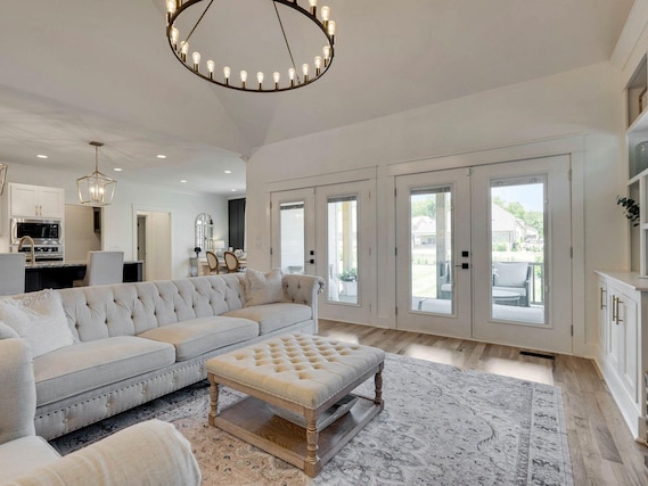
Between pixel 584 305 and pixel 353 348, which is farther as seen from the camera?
pixel 584 305

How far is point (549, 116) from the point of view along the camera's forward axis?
3643 millimetres

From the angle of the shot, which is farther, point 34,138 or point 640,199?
point 34,138

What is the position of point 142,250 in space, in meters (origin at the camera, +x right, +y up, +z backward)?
(-5.01, -0.22, -9.27)

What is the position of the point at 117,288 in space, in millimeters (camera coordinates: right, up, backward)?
(-1752, -388, -2846)

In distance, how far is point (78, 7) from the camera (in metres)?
3.38

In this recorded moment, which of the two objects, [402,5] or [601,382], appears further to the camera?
[402,5]

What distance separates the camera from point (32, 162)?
19.7 feet

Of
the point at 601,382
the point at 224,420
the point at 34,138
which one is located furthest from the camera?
the point at 34,138

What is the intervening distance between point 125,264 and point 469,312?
16.4 feet

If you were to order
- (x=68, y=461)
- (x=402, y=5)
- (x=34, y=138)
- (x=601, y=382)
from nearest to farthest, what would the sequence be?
1. (x=68, y=461)
2. (x=601, y=382)
3. (x=402, y=5)
4. (x=34, y=138)

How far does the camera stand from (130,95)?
4.20 m

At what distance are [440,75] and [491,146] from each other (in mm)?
1008

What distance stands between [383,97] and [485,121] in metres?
1.28

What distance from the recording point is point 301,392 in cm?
172

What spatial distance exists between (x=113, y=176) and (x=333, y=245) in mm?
5453

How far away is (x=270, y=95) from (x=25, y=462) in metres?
4.88

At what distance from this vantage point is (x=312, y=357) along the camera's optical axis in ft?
7.20

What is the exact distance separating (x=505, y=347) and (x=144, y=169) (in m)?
6.95

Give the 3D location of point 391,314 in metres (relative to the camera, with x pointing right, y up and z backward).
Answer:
(0.91, -0.98, -4.66)

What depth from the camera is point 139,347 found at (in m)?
2.27

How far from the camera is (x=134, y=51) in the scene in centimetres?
394

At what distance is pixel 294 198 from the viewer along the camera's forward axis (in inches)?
218
